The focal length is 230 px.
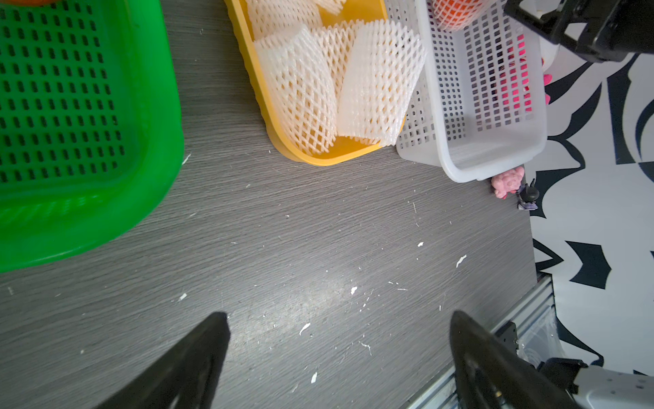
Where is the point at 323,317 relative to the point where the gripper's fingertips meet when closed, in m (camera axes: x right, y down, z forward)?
(-0.011, 0.089, 0.187)

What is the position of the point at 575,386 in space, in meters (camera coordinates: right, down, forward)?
(0.344, 0.253, 0.324)

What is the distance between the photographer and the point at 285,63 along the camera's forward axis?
0.172 metres

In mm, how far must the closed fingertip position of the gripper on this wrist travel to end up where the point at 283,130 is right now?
153

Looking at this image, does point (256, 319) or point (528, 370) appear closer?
point (528, 370)

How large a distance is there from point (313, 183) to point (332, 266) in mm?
101

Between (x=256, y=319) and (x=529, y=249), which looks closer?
(x=256, y=319)

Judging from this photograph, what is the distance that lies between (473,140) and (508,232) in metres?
0.230

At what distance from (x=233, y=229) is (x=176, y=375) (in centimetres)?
17.7

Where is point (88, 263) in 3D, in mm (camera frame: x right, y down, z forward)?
(-195, 50, 182)

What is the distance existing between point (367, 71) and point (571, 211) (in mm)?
635

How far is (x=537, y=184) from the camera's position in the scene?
0.578m

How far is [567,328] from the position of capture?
0.580 metres

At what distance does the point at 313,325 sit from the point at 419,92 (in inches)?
11.07

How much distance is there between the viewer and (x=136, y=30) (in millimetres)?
125

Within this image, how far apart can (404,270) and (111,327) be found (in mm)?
333

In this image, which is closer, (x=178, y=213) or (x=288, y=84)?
(x=288, y=84)

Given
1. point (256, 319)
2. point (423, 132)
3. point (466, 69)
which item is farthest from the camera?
point (466, 69)

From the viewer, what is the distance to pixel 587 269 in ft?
1.728

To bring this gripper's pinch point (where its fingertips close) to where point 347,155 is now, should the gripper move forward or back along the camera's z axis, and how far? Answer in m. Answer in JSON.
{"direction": "forward", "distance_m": 0.129}

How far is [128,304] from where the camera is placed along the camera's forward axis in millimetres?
193

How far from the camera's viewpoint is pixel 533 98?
0.357 metres

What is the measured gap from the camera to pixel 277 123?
192 mm

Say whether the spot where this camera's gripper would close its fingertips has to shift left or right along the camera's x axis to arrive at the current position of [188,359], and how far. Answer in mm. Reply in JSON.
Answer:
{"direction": "left", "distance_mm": 46}

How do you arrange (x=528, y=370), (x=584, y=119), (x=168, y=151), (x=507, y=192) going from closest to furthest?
1. (x=528, y=370)
2. (x=168, y=151)
3. (x=507, y=192)
4. (x=584, y=119)

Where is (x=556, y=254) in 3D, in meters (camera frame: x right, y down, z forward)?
(0.560, 0.136, 0.572)

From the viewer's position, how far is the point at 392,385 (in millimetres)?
335
